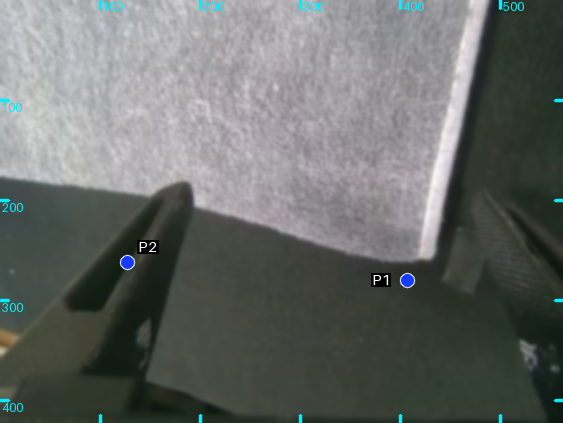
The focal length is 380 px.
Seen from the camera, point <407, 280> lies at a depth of 173 mm.
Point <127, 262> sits 94 mm from the camera.
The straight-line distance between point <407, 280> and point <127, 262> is 126 mm.
